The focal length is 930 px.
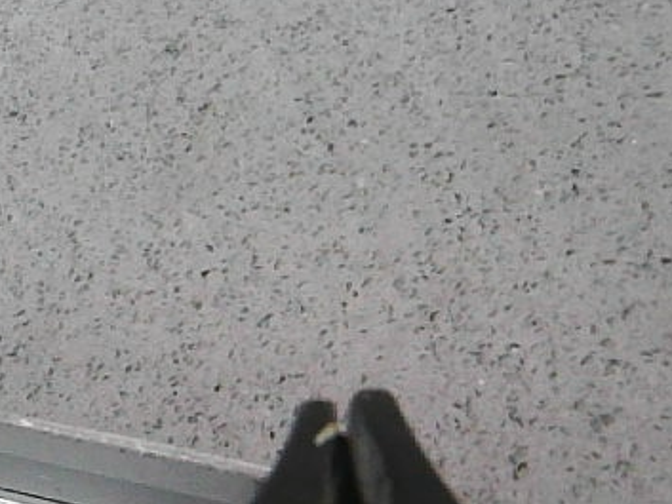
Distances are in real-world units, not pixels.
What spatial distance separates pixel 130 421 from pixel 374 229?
0.088 m

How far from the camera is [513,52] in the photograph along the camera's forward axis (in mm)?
294

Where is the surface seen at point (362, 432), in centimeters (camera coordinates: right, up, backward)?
(0.3, -1.9, -10.2)

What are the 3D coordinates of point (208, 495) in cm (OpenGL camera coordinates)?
(-3.7, -7.1, -27.9)

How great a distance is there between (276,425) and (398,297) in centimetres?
4.8

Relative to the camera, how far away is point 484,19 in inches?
12.03

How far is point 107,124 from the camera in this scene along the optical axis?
33.4cm

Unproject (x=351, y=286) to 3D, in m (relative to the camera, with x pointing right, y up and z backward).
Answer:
(0.004, -0.010, -0.267)

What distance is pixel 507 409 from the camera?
0.234m

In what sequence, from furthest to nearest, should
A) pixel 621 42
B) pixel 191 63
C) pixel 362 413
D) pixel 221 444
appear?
pixel 191 63 > pixel 621 42 > pixel 221 444 > pixel 362 413

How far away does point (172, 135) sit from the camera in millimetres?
321

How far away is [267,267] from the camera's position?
28.0 cm

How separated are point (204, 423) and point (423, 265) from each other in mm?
74

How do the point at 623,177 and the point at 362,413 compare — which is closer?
the point at 362,413

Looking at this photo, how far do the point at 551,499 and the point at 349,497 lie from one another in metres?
0.139

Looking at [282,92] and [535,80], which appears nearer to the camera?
[535,80]

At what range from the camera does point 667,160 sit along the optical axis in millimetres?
257

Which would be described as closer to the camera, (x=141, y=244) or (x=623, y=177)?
(x=623, y=177)

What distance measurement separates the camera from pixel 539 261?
253mm

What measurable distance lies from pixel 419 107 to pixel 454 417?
104mm

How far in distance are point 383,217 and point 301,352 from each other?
47 millimetres

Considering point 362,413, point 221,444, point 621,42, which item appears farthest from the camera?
point 621,42

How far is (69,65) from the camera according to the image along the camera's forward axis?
14.09 inches
